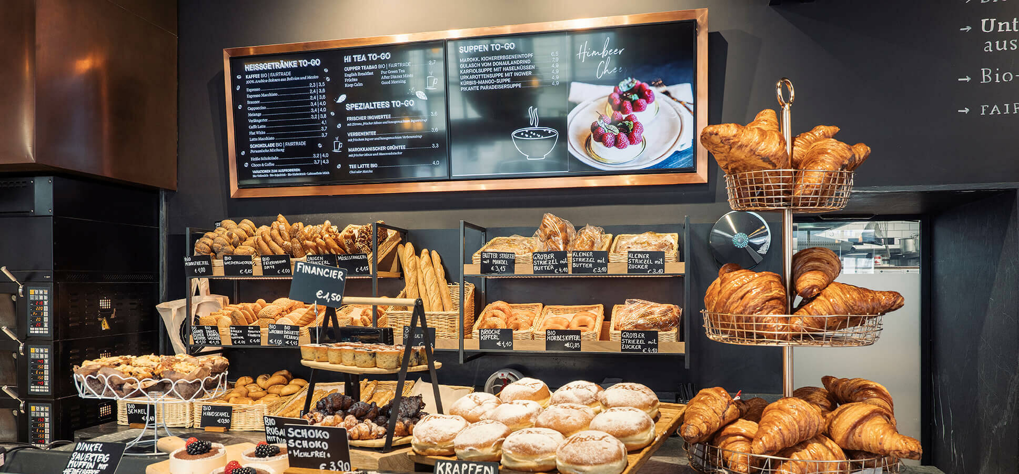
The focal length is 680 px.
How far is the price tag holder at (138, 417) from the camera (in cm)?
327.7
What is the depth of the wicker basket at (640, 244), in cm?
290.6
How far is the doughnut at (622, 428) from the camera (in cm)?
161.6
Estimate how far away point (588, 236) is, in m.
3.12
